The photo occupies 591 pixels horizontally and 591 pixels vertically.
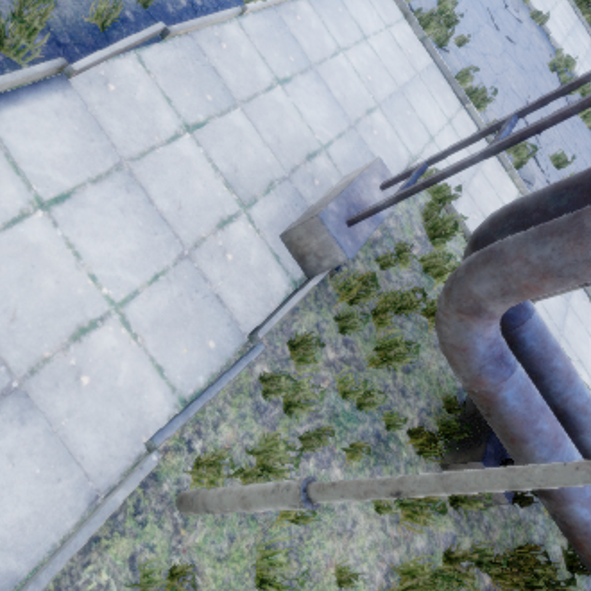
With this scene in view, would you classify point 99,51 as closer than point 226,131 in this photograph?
Yes

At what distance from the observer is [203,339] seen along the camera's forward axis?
505 cm

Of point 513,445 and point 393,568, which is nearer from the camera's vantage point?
point 393,568

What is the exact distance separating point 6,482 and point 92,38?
4.05m

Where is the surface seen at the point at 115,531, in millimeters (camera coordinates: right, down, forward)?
(-1272, 1617, 3988)

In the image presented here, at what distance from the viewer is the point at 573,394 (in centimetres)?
703

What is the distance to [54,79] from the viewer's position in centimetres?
462

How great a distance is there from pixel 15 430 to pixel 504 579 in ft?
18.2

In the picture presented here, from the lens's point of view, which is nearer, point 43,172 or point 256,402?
point 43,172

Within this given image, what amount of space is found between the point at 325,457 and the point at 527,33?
50.4 feet

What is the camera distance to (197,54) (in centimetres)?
622

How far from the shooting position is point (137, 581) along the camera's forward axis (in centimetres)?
401

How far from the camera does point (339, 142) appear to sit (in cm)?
774

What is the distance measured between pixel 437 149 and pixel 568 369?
4.35 meters

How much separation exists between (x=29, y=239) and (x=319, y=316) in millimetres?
3212

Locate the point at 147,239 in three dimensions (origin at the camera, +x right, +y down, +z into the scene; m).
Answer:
(-1.33, -0.51, 4.93)

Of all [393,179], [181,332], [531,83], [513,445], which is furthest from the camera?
[531,83]

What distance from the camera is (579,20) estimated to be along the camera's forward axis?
73.8ft

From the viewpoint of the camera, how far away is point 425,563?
6.26 metres

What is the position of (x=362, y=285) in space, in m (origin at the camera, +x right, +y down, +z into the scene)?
(0.71, -0.15, 6.73)

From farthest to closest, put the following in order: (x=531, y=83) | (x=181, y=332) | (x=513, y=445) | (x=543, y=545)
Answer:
(x=531, y=83) → (x=543, y=545) → (x=513, y=445) → (x=181, y=332)

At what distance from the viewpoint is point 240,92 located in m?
6.56

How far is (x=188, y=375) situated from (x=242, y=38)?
445cm
